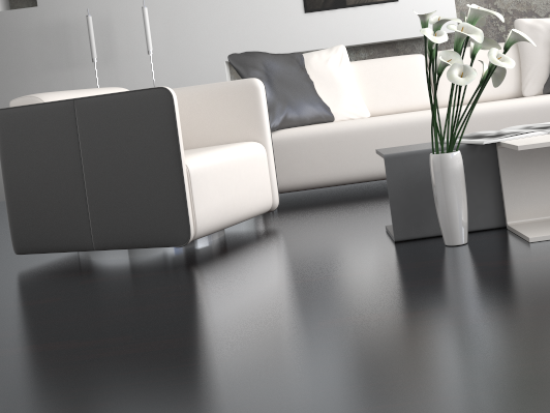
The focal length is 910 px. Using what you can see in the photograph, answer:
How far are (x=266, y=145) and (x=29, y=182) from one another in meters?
1.02

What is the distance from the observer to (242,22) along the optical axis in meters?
7.07

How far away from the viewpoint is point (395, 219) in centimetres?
324

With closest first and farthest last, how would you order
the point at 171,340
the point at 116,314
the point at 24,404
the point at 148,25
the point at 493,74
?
the point at 24,404 < the point at 171,340 < the point at 116,314 < the point at 493,74 < the point at 148,25

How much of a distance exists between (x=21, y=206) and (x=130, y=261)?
1.83ft

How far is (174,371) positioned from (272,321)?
1.26ft

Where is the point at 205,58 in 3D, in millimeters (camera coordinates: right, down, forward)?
(-551, -1162, 7119)

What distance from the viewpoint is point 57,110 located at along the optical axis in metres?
3.67

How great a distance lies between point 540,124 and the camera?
3443mm

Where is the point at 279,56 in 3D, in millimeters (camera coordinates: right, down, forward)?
(25, -834, 5025)

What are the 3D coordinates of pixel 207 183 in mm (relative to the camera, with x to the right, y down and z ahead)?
(-265, -92, 3602)

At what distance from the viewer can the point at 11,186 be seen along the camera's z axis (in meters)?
3.84

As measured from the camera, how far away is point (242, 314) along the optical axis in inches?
99.4

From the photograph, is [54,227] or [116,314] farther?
[54,227]

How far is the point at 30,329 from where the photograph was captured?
270cm

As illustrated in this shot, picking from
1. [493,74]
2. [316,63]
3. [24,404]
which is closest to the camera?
[24,404]

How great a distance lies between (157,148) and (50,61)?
404cm

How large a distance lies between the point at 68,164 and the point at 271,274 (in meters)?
1.13

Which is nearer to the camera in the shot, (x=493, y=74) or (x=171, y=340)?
(x=171, y=340)

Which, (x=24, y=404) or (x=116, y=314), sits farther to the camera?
(x=116, y=314)

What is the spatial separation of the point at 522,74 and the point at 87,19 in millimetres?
3407

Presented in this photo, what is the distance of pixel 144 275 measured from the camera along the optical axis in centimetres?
329

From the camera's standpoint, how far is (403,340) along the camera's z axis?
6.79 feet
